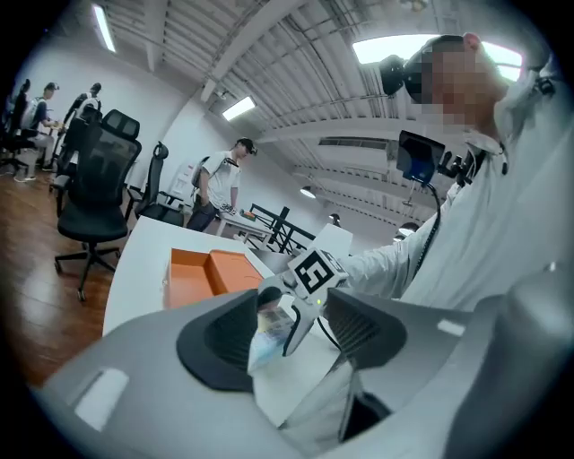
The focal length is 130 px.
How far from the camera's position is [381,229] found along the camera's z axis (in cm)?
442.3

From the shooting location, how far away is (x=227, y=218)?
1466mm

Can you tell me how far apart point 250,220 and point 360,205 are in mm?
4283

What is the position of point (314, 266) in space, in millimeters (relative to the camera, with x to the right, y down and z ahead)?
(41, 63, 211)

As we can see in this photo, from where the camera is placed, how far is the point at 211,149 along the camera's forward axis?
298.4 cm

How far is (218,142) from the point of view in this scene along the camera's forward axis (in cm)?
303.9

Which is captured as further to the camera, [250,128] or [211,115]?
[250,128]

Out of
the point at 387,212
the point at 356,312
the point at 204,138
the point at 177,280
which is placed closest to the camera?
the point at 356,312

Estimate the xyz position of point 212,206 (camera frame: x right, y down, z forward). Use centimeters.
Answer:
(-88.2, -24.4, 142.1)

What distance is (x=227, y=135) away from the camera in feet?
10.23

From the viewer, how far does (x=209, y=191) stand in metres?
1.37

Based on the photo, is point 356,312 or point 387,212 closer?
point 356,312

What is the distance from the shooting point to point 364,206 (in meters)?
4.65

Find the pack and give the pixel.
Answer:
(269, 336)

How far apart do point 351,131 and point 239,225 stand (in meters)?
2.44

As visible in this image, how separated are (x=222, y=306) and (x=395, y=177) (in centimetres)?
407.5

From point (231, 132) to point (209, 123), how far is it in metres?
0.66

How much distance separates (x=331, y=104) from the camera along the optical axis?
188.8 centimetres
